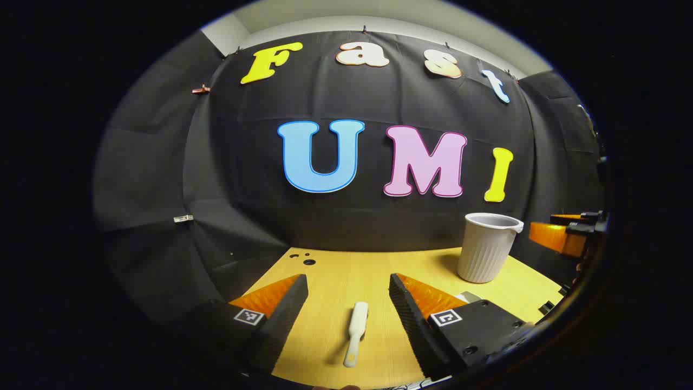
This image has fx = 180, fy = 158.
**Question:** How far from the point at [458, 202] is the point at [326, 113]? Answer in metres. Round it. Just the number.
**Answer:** 0.64

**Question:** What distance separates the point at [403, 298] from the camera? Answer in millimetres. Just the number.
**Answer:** 101

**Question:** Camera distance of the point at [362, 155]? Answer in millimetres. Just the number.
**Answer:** 596

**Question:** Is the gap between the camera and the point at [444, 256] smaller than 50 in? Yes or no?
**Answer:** Yes.

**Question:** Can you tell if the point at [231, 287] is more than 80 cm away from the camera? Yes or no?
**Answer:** No.

